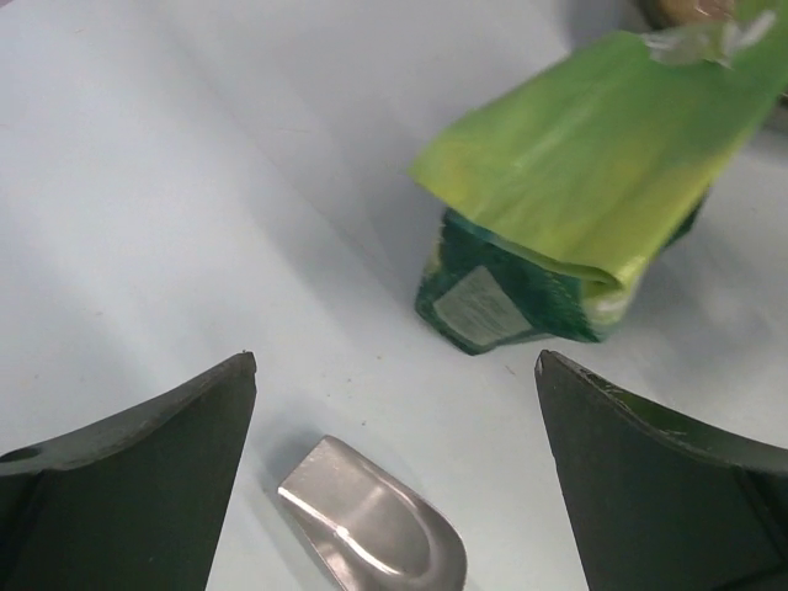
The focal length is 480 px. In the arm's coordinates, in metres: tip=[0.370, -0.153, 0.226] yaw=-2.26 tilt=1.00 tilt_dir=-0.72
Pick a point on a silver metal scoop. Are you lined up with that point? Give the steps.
Silver metal scoop: pixel (382, 541)
Going straight down, the gripper lands at: (382, 356)
Offset right in the image ≈ -0.001 m
Offset up in the image ≈ -0.133 m
Image right, in the arm's axes = (cos(yaw), sin(yaw)) = (cos(-2.26), sin(-2.26)) = (-0.636, -0.772)
Image up, in the arm's axes = (-sin(yaw), cos(yaw)) = (0.772, -0.636)
Move = offset right × image right + offset up × image up = -0.001 × (-0.636, -0.772) + (-0.133) × (0.772, -0.636) = (-0.102, 0.085) m
New position = tip + move = (0.370, -0.153) + (-0.102, 0.085) = (0.268, -0.068) m
Distance to move = √((-0.102)² + 0.085²) = 0.133 m
Lined up (within 0.02 m)? 0.133 ≥ 0.02, so no
